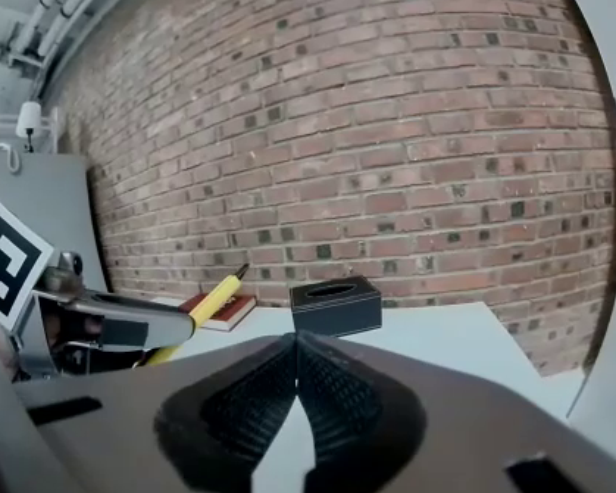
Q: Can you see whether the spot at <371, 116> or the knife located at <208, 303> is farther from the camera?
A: the spot at <371, 116>
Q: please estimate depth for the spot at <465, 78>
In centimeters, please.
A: 40.2 cm
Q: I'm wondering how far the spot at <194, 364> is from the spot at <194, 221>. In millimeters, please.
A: 728 mm
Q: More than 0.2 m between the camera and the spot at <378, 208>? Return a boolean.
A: true
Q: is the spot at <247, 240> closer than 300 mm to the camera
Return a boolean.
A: false
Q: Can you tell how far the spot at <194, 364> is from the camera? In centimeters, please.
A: 7.7 cm
